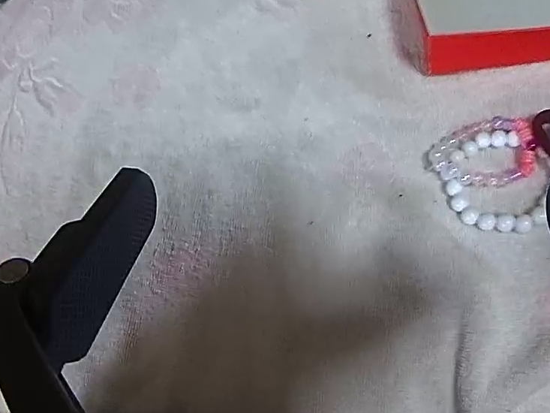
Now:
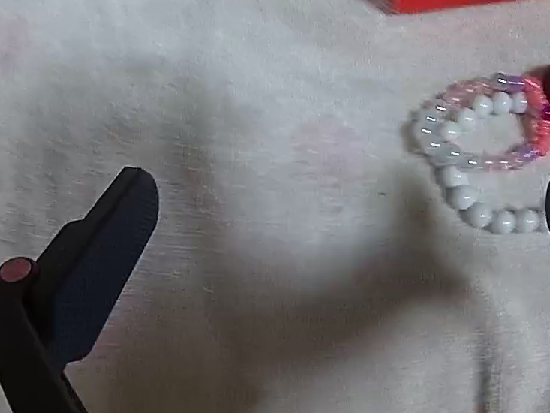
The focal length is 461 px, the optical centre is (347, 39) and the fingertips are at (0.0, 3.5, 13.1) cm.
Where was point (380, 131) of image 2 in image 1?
[408, 156]
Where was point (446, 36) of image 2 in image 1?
[467, 91]
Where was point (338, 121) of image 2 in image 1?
[378, 147]
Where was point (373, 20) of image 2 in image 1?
[413, 79]
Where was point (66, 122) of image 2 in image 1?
[187, 142]
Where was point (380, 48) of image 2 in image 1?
[415, 99]
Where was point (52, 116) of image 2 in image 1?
[177, 138]
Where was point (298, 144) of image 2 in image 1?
[348, 162]
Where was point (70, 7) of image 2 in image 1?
[190, 62]
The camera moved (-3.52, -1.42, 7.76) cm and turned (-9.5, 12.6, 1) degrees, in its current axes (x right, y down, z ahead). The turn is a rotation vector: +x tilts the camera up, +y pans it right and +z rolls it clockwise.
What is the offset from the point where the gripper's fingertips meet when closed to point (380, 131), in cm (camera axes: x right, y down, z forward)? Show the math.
Match in image 1: (408, 156)
Lens distortion: small
With the camera's turn undone = (408, 156) rotated by (9.5, -12.6, -1) degrees = (307, 76)
Parallax in x = 307 - 380 = -73 px
Pixels from centre = 307 - 347 = -40 px
Depth = (focal length * move right - pixels from centre * move ahead) / parallax = (461 * (-3.52) - (-40) * 7.76) / (-73) = (-1622.72 - (-310.4)) / (-73) = -1312.32 / (-73) = 18.0 cm
Right of the camera = (x - centre x) * depth / focal length = (380 - 347) * 18.0 / 461 = 1.3 cm
Down from the camera = (y - centre y) * depth / focal length = (131 - 39) * 18.0 / 461 = 3.6 cm
From the fingertips = (right, down, depth) - fingertips = (1.3, 3.6, 18.0) - (0.0, 3.5, 13.1) = (1.3, 0.1, 4.9) cm
If I closed now, would that point be between the fingertips? no
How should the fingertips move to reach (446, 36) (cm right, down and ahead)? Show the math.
Match in image 1: (467, 91)
Lens distortion: small
With the camera's turn undone = (467, 91) rotated by (9.5, -12.6, -1) degrees = (363, 12)
Parallax in x = 363 - 446 = -83 px
Pixels from centre = 363 - 347 = 16 px
Depth = (focal length * move right - pixels from centre * move ahead) / parallax = (461 * (-3.52) - 16 * 7.76) / (-83) = (-1622.72 - 124.16) / (-83) = -1746.88 / (-83) = 21.0 cm
Right of the camera = (x - centre x) * depth / focal length = (446 - 347) * 21.0 / 461 = 4.5 cm
Down from the camera = (y - centre y) * depth / focal length = (36 - 39) * 21.0 / 461 = -0.1 cm
From the fingertips = (right, down, depth) - fingertips = (4.5, -0.1, 21.0) - (0.0, 3.5, 13.1) = (4.5, -3.6, 7.9) cm
If I closed now, would that point be between the fingertips? no
